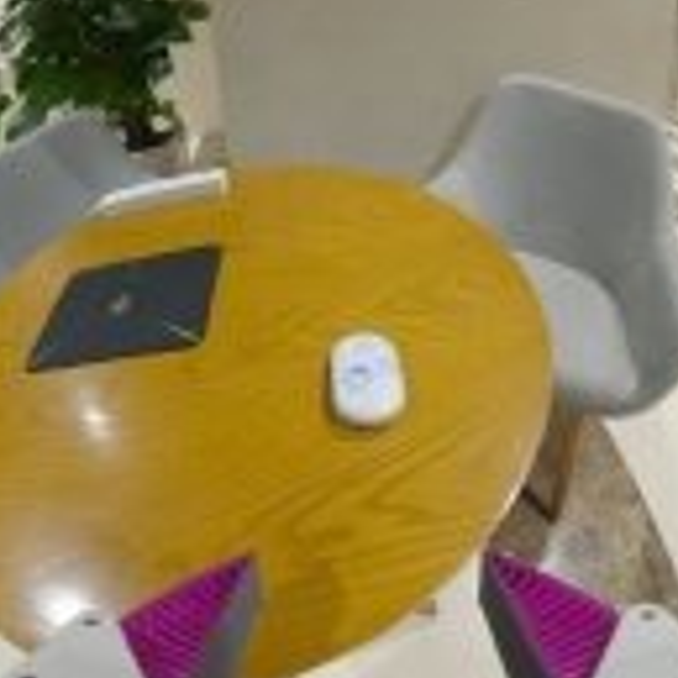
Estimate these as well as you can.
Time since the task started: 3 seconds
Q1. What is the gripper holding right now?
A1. Nothing, it is empty.

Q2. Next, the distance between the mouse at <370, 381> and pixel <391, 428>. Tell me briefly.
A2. Straight-line distance, the mouse at <370, 381> to pixel <391, 428>: 1.7 in.

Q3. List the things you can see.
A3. Round wooden table, white mouse, dark mat, white object at the table's edge, grey chairs, green plant, wall, gripper jaws.

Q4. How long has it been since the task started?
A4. It has been 3 seconds since the task started.

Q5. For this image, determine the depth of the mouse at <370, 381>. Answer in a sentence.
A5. The mouse at <370, 381> sits 15.2 in from the camera.

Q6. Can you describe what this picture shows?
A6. An open gripper with purple pads faces a round wooden table with a white mouse and a dark mat on it, with grey chairs and a leafy plant around it.

